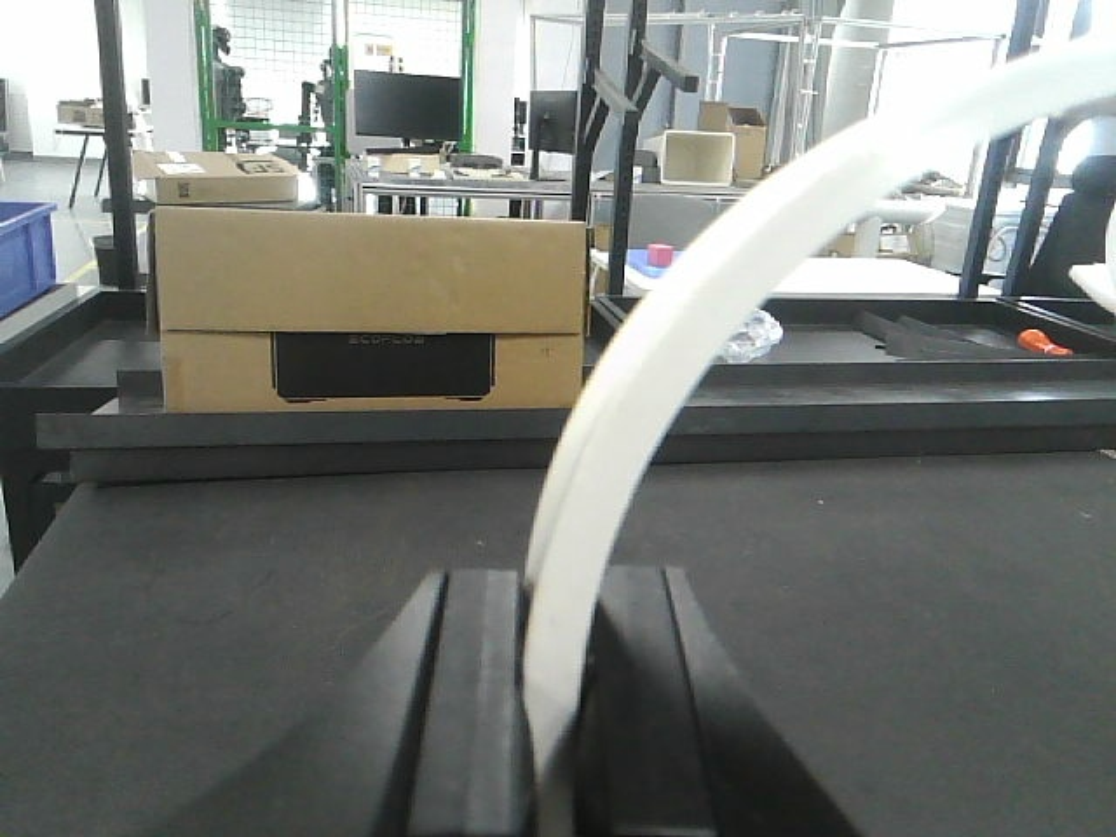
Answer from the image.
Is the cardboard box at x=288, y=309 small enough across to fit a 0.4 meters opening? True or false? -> true
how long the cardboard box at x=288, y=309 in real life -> 0.44 meters
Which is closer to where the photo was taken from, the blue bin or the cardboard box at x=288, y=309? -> the cardboard box
